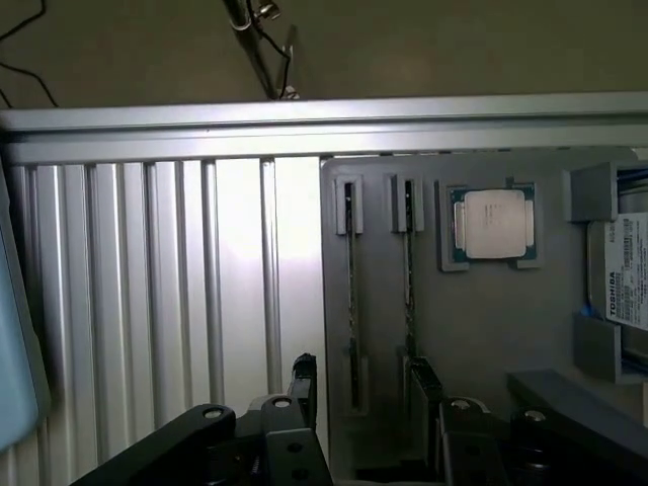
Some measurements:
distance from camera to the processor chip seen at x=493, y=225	24 centimetres
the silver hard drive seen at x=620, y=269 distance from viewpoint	22 centimetres
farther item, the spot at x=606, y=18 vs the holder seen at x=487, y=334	the spot at x=606, y=18
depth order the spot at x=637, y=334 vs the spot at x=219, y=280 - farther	the spot at x=219, y=280
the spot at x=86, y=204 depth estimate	27 centimetres
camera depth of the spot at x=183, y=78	112 centimetres
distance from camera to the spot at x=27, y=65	112 centimetres
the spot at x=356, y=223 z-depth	23 centimetres
